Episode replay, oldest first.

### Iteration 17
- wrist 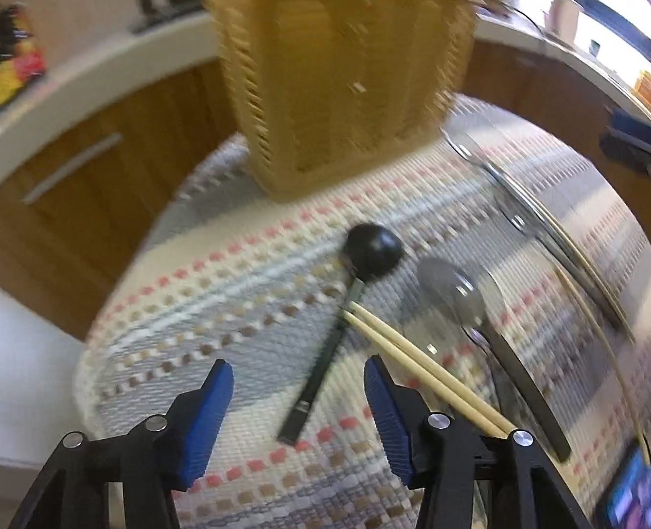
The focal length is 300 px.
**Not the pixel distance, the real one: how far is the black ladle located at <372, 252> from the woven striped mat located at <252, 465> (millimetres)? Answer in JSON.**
{"estimate_mm": 135}

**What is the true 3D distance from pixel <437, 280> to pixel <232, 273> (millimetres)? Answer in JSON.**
{"estimate_mm": 127}

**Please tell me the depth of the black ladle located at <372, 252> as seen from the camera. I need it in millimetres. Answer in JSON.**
{"estimate_mm": 175}


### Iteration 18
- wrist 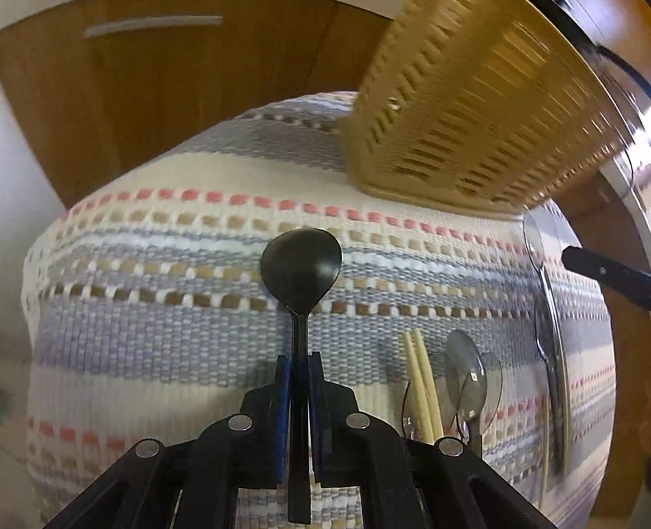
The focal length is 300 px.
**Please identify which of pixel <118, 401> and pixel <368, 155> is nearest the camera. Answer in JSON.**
{"estimate": "pixel <118, 401>"}

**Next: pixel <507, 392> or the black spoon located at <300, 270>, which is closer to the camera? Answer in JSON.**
{"estimate": "black spoon located at <300, 270>"}

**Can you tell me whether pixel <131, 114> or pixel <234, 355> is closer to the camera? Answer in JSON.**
{"estimate": "pixel <234, 355>"}


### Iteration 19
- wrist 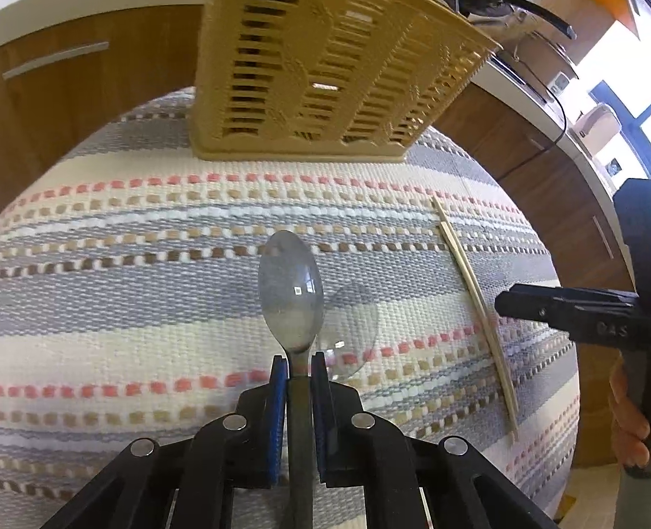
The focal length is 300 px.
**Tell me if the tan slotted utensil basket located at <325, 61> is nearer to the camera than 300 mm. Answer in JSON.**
{"estimate": true}

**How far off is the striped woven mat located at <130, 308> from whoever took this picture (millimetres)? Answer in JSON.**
{"estimate_mm": 129}

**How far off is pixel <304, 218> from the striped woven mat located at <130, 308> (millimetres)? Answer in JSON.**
{"estimate_mm": 119}

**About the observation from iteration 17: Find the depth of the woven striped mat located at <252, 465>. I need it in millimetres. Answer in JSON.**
{"estimate_mm": 122}


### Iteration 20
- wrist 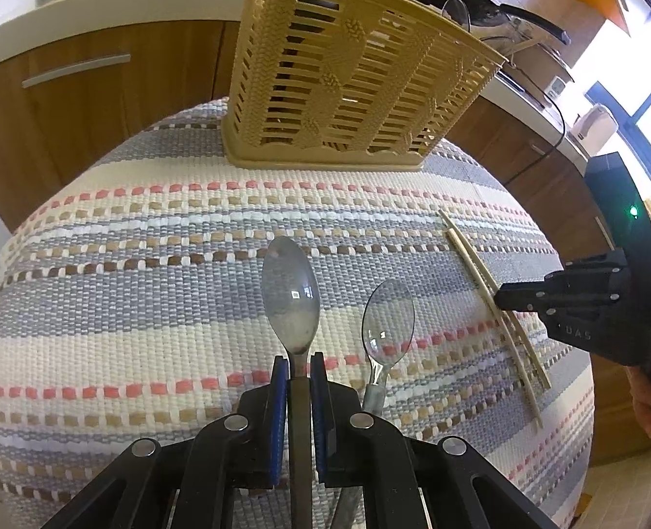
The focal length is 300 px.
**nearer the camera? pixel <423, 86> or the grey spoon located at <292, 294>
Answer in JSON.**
{"estimate": "grey spoon located at <292, 294>"}

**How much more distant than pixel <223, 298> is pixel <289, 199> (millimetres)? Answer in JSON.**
{"estimate_mm": 48}

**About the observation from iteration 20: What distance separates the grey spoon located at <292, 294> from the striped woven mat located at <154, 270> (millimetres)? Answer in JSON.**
{"estimate_mm": 85}

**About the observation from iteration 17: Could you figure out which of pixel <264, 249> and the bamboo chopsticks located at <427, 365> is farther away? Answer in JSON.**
{"estimate": "pixel <264, 249>"}

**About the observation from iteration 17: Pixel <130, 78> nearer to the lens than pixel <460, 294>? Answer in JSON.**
{"estimate": false}

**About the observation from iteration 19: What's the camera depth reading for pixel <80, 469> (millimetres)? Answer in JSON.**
{"estimate_mm": 82}

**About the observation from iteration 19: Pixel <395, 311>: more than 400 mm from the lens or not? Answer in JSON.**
{"estimate": false}

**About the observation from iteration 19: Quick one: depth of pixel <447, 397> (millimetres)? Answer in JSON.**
{"estimate_mm": 177}

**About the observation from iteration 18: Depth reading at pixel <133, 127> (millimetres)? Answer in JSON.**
{"estimate_mm": 301}

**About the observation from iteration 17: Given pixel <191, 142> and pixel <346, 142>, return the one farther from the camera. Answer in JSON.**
{"estimate": "pixel <191, 142>"}

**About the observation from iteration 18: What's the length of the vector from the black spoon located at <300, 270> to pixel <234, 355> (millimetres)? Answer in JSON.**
{"estimate_mm": 49}

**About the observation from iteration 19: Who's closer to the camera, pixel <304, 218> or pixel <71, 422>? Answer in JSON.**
{"estimate": "pixel <71, 422>"}

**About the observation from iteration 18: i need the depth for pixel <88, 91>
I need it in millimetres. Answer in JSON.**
{"estimate_mm": 223}

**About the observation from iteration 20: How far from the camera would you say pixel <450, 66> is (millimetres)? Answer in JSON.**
{"estimate_mm": 160}

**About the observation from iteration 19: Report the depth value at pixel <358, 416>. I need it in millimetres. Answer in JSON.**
{"estimate_mm": 79}

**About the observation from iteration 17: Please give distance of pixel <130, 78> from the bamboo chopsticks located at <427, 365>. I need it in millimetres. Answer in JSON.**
{"estimate_mm": 359}

